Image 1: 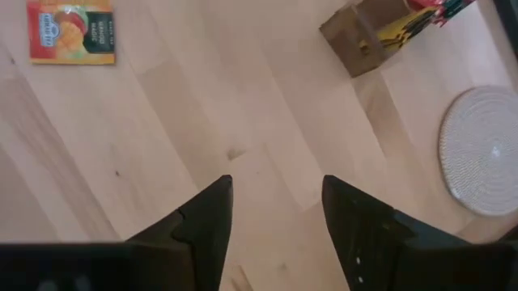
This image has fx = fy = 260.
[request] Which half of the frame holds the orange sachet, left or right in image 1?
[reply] left
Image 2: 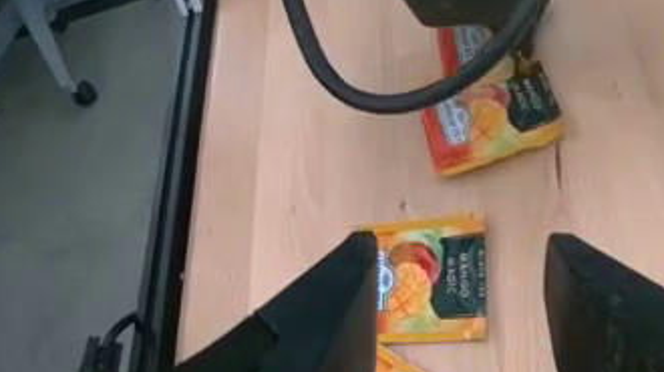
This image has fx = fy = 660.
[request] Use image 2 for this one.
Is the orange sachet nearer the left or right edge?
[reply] right
